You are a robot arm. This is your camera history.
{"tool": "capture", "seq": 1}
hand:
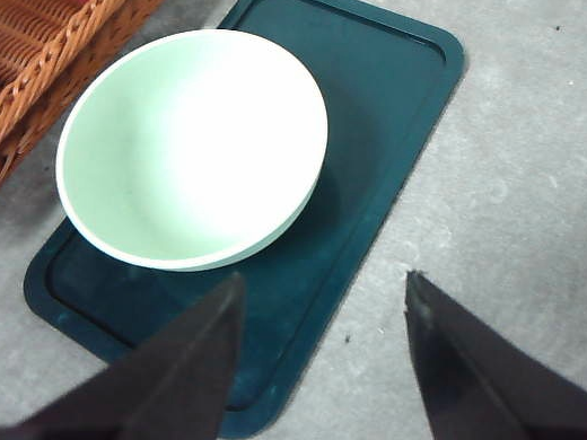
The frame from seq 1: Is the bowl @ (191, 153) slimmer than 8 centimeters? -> No.
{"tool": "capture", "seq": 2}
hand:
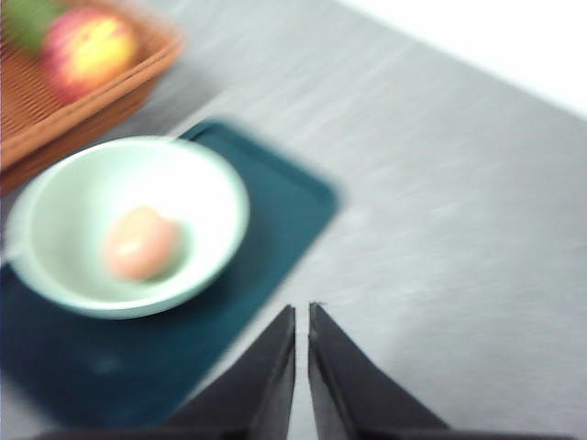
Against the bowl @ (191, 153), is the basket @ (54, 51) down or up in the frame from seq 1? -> Up.
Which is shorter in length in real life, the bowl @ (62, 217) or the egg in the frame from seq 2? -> The egg.
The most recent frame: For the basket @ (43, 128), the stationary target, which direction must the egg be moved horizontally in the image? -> Left.
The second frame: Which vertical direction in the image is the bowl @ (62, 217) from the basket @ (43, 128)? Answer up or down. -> Down.
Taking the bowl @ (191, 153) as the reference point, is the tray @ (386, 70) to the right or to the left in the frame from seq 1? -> Right.
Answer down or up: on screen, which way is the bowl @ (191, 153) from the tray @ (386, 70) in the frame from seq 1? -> Down.
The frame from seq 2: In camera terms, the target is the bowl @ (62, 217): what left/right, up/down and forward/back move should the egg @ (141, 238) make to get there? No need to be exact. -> Left: 6 centimeters, then up: 1 centimeter, then forward: 0 centimeters.
